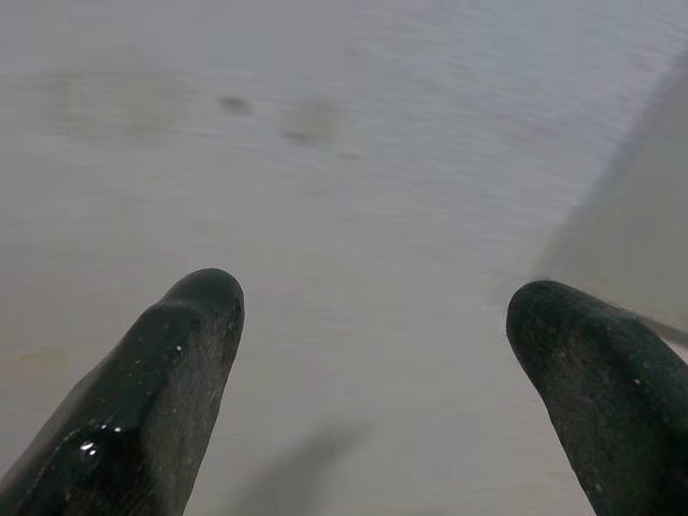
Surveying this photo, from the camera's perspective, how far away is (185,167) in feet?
0.742

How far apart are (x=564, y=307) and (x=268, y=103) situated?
0.169 meters

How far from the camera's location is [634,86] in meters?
0.185

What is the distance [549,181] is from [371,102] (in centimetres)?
9.3

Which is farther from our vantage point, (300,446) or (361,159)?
(300,446)

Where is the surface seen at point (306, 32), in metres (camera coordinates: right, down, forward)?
(-0.019, -0.101, 0.190)

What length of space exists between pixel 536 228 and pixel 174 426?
0.657 ft

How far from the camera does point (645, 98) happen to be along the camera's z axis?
0.612 ft

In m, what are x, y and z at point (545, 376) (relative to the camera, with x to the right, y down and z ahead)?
(0.040, 0.023, 0.088)

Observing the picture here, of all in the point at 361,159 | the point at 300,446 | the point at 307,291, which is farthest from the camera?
the point at 300,446

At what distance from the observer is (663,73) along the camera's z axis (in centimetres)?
18.2

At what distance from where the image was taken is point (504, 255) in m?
0.227

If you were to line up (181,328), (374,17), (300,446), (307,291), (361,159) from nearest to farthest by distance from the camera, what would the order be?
1. (181,328)
2. (374,17)
3. (361,159)
4. (307,291)
5. (300,446)

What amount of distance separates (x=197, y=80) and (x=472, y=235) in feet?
0.510

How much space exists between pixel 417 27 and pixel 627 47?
0.285 feet

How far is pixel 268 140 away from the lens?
0.215 m

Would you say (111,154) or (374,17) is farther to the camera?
(111,154)

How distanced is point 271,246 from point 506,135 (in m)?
0.132

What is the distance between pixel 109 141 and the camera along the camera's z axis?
0.737 feet

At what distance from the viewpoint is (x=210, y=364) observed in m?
0.079

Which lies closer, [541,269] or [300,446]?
[541,269]

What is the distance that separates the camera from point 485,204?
21.7 centimetres

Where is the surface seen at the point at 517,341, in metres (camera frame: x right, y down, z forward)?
(0.038, 0.018, 0.098)
